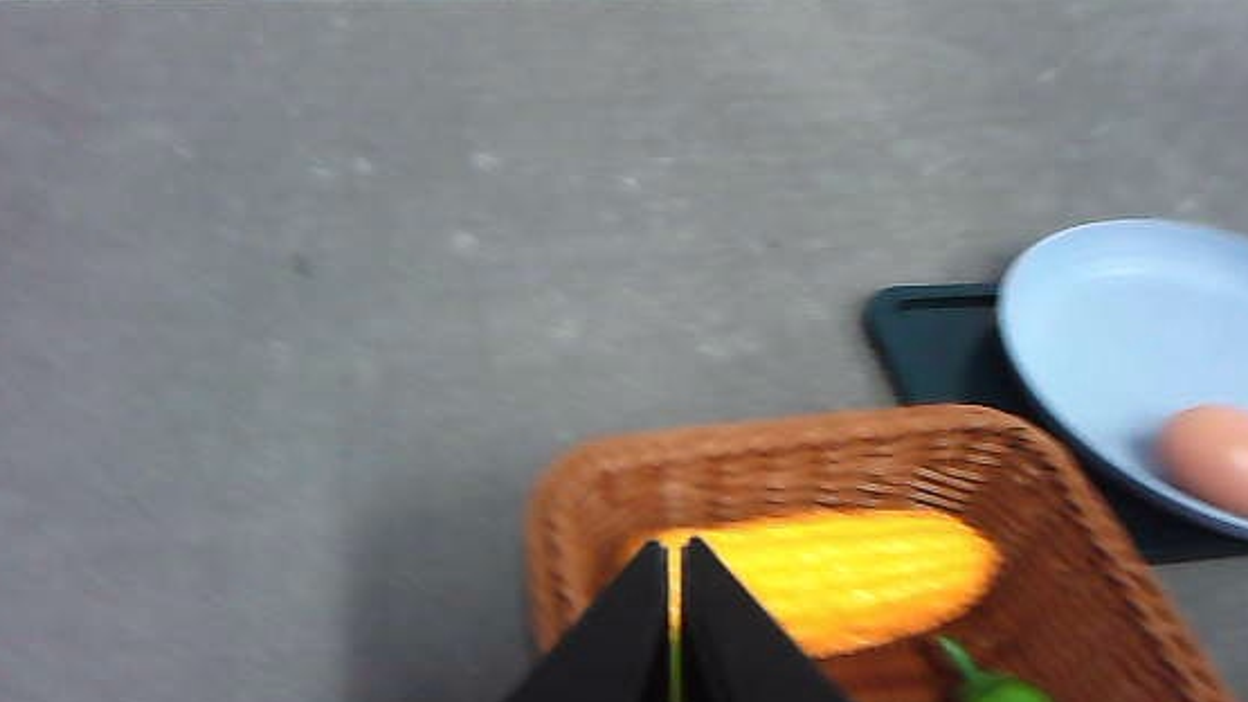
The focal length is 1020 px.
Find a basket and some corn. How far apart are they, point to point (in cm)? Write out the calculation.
Basket: pixel (1075, 617), depth ≈ 35.1 cm
Corn: pixel (851, 579), depth ≈ 33.4 cm
Offset in the image plane ≈ 8.1 cm
Depth offset = 35.1 - 33.4 = 1.7 cm
Distance = √(offset in the image plane² + depth offset²) = √(8.1² + 1.7²) = 8.3 cm
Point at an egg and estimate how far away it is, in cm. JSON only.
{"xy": [1222, 453], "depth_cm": 41.9}
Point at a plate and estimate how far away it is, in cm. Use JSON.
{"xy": [1136, 320], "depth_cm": 53.9}
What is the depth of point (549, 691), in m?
0.089
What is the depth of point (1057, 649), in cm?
35.4
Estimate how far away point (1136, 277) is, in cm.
56.0
